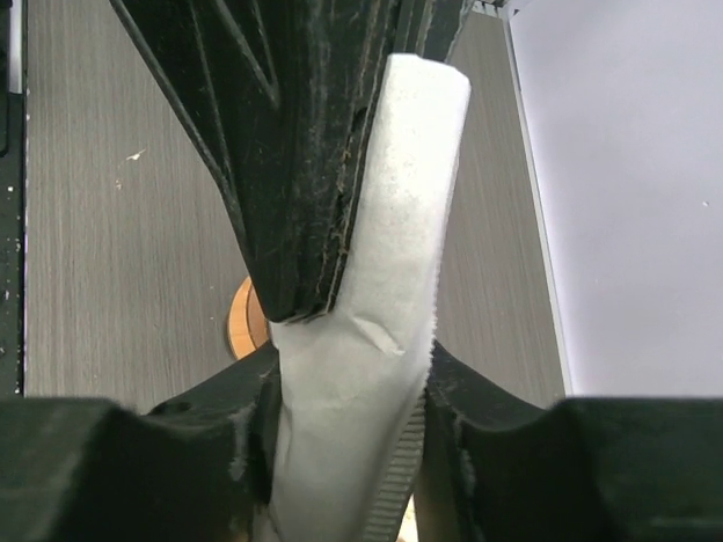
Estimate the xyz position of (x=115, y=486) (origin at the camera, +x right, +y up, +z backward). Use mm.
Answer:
(-20, -18, -37)

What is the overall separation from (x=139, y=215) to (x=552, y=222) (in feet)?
2.065

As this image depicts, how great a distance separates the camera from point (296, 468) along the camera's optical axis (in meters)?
0.091

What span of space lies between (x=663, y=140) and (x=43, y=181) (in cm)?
75.1

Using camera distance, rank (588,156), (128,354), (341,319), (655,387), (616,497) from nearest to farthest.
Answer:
(616,497) < (341,319) < (128,354) < (655,387) < (588,156)

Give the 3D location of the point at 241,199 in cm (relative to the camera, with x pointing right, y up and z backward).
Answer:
(-2.3, 1.3, -8.5)

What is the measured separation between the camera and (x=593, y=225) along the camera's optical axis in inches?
27.55

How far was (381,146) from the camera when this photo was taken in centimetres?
7.3

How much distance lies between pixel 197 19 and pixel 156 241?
0.458m

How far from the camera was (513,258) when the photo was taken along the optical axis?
2.351ft

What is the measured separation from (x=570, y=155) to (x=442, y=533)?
76.7cm

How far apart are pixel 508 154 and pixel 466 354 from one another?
1.139ft

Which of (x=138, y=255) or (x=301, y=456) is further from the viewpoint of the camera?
(x=138, y=255)

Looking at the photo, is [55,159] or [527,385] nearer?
[55,159]

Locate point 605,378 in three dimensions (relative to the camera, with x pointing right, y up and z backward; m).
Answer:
(0.374, -0.164, -0.688)

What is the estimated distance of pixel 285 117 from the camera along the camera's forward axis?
71 mm

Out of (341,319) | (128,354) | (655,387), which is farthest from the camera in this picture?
(655,387)

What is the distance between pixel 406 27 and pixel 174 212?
0.491 metres

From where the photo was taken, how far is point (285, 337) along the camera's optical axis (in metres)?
0.095

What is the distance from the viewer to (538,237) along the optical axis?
0.749 meters

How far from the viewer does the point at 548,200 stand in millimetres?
774

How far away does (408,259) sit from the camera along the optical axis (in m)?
0.078

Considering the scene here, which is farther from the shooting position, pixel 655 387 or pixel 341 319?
pixel 655 387
